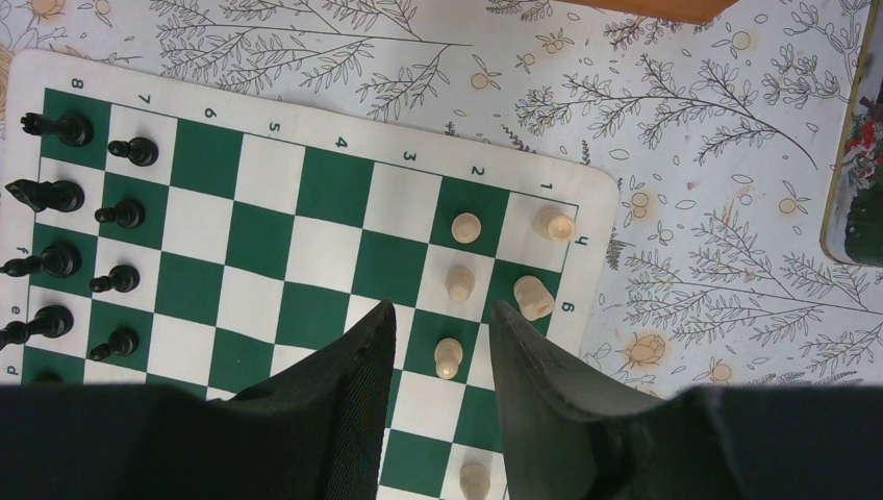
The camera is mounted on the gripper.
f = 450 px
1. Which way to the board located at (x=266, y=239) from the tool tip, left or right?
left
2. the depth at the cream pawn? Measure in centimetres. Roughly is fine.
24
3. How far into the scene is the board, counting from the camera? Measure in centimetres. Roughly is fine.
25
